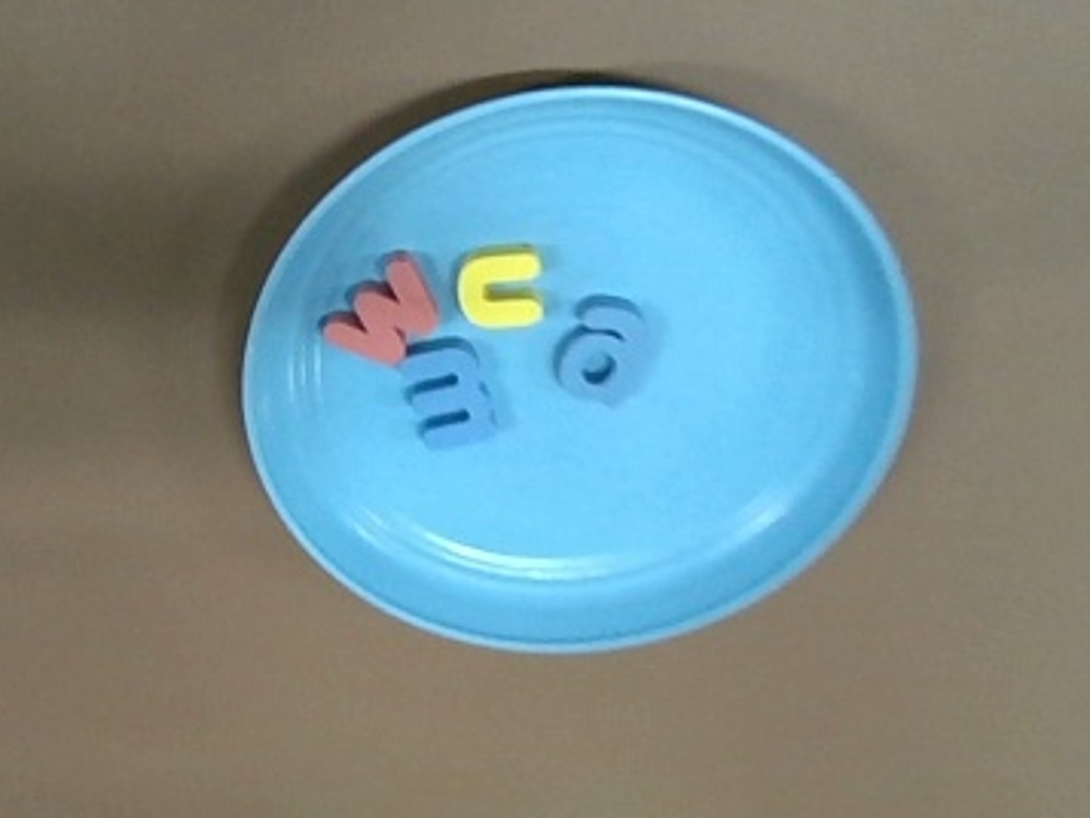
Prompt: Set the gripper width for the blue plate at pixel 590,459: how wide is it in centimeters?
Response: 19.4 cm

